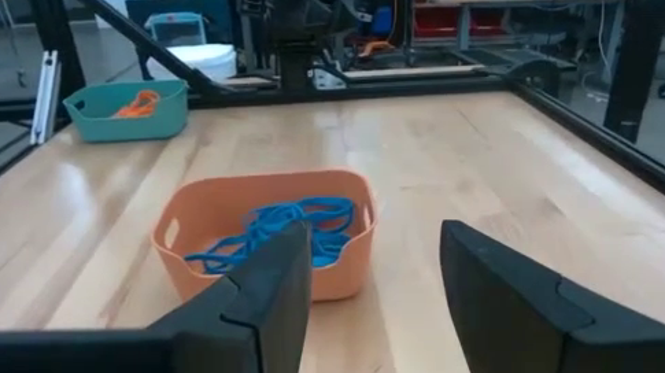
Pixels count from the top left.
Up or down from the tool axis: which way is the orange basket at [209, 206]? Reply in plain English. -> It's down.
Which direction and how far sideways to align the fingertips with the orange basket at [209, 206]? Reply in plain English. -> 11.7 centimetres left, roughly.
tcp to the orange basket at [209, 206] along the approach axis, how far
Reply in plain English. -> 23.2 centimetres ahead.
